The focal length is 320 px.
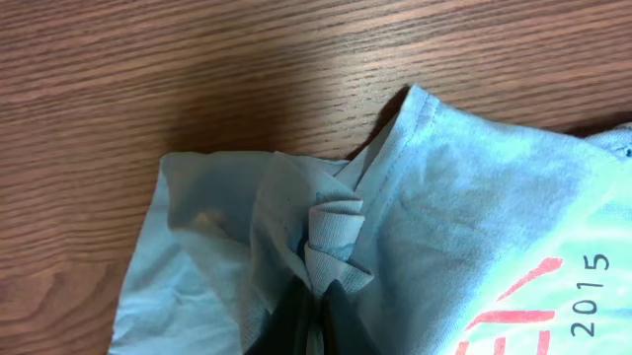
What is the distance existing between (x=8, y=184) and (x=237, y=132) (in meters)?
0.122

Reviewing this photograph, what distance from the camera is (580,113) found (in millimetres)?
156

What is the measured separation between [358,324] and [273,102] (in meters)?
0.114

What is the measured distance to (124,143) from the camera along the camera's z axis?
6.20 inches

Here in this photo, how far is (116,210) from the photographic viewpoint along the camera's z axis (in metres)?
0.167

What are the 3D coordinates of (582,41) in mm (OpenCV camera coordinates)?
(123, -64, 147)

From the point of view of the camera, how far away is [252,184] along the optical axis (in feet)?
0.490

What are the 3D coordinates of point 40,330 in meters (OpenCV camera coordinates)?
(-0.162, 0.089, 0.186)

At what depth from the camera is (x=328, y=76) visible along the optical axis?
150 mm

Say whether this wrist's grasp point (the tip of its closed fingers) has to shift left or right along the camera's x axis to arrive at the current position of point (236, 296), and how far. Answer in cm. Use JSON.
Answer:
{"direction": "left", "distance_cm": 3.6}

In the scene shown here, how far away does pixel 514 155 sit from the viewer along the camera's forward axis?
0.479ft

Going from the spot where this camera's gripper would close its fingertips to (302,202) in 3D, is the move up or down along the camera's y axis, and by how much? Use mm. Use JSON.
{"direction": "up", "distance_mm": 25}

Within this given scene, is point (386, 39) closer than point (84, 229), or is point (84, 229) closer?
point (386, 39)

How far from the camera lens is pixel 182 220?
0.153 meters

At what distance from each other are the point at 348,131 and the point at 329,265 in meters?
0.075

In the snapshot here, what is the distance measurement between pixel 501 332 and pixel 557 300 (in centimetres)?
3.2

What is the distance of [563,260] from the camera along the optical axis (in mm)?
157

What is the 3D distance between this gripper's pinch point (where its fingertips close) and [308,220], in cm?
2.7

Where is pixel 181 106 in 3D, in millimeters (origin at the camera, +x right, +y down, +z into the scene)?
(-65, -34, 153)

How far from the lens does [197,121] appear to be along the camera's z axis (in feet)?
0.508

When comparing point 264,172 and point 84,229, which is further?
point 84,229

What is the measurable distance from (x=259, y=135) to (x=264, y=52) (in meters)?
0.038

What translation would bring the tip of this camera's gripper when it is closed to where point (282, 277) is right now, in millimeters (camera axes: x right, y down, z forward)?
(-10, -1, 9)

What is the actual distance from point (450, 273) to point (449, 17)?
11.6 cm
